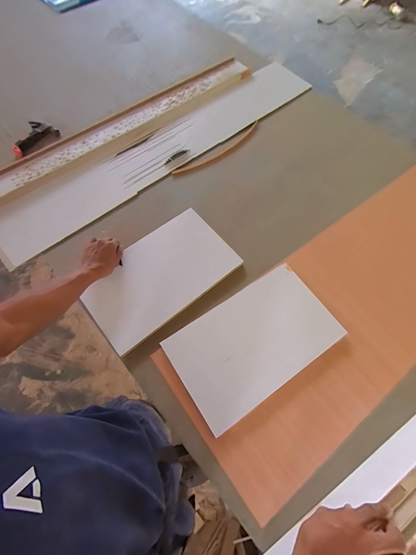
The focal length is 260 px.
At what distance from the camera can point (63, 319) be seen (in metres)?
1.394

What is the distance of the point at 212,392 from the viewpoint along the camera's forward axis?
0.600 metres

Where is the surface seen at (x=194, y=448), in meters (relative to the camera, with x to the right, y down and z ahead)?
(-0.030, 0.370, 0.565)

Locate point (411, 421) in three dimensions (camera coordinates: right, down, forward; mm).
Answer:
(450, 318, 580)

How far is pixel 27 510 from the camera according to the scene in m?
0.212

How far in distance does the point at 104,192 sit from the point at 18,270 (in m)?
1.014

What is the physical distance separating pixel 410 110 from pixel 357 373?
2.260m

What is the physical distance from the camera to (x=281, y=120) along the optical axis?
95.8 centimetres

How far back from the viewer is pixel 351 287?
0.644 m

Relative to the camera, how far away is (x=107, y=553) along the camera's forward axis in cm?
26.2

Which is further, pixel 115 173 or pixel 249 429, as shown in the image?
pixel 115 173

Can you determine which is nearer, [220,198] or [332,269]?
[332,269]

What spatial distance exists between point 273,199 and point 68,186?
2.123 ft

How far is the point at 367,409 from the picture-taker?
584mm

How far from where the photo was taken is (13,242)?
0.799 m

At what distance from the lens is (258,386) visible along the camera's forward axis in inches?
23.53

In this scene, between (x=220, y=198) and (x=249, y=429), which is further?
(x=220, y=198)

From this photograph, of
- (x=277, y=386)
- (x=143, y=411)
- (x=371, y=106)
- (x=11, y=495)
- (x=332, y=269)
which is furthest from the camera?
(x=371, y=106)

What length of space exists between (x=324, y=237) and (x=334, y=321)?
0.224 metres

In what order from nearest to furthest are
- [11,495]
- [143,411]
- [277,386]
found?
[11,495], [143,411], [277,386]

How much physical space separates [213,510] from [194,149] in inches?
56.52

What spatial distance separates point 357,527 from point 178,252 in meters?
0.617

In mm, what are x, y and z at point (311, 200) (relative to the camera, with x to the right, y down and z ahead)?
(319, -236, 807)
